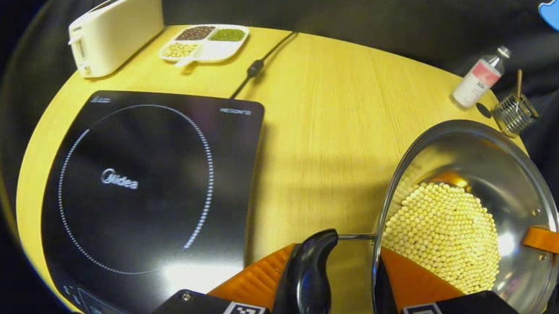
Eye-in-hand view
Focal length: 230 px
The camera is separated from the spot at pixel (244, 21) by 44.7 centimetres.
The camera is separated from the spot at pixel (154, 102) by 23.3 centimetres.
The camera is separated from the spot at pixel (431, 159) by 16.2 centimetres.
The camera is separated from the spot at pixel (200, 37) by 39.8 centimetres.
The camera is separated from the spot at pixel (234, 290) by 8.8 centimetres.
